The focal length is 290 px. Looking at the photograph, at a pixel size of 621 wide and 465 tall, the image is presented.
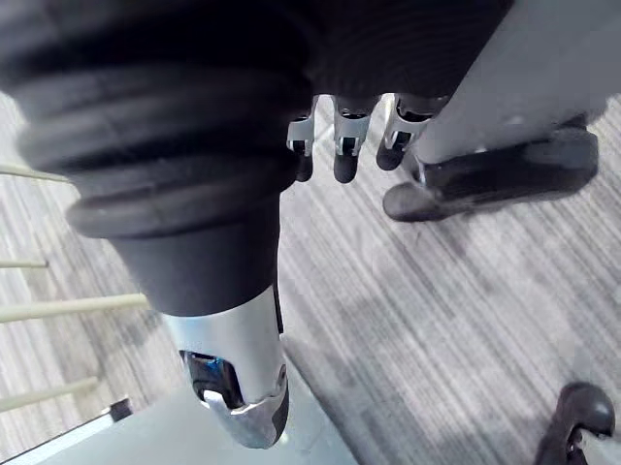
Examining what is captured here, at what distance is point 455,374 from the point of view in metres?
0.475

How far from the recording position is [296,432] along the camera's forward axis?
44.6 centimetres

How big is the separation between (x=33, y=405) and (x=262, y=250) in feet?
4.602

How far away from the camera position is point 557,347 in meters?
0.431

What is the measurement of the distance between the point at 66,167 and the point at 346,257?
20.23 inches

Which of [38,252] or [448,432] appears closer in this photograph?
[448,432]

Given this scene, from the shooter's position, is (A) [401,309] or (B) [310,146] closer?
(B) [310,146]

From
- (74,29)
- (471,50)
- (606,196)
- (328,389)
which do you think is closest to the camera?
(74,29)

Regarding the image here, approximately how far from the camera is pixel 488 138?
0.691 feet

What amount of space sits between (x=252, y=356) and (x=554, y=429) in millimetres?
585

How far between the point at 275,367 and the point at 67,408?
3.887 ft

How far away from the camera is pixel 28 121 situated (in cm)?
4.5

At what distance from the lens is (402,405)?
502 mm

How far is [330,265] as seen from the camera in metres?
0.556

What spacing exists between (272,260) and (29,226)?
1273 millimetres

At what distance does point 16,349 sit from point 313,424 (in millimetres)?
1171

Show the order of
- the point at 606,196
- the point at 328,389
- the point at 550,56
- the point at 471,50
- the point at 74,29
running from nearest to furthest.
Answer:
the point at 74,29
the point at 471,50
the point at 550,56
the point at 606,196
the point at 328,389

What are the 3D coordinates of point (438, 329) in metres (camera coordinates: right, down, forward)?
(0.223, 0.143, 0.486)

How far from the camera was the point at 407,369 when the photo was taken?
0.501 metres

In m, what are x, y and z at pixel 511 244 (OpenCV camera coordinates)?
(0.323, 0.001, 0.454)

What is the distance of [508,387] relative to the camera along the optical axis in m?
0.450

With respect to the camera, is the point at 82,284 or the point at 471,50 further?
the point at 82,284

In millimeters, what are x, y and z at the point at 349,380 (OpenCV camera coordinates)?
(85, 250, 536)
